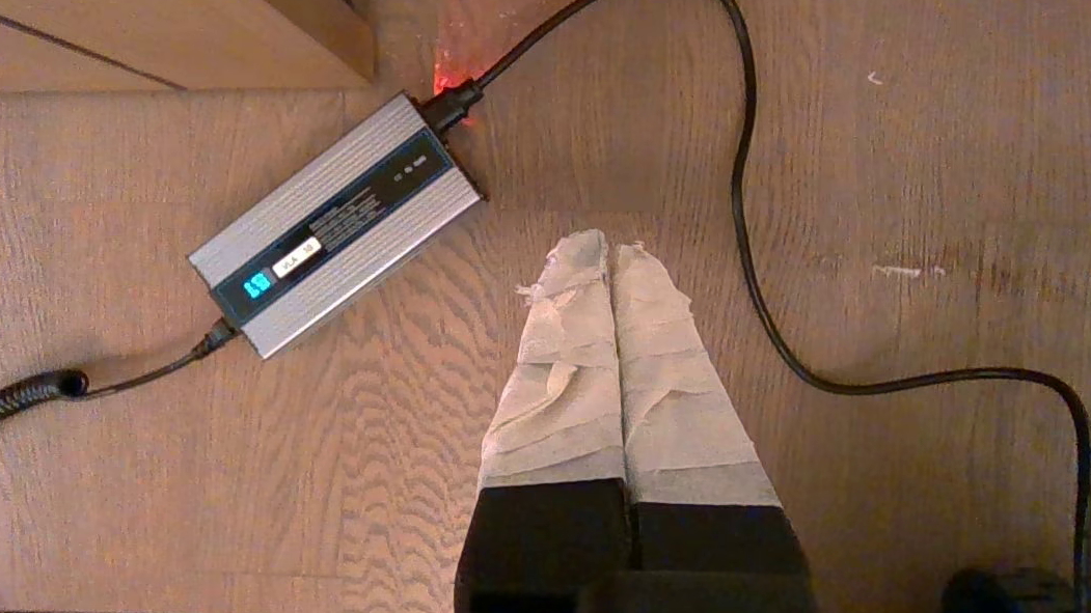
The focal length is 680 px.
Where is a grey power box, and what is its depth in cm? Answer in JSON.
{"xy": [357, 211], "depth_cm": 50.8}
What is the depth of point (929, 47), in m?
0.536
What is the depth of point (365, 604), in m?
0.586
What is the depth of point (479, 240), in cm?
56.0
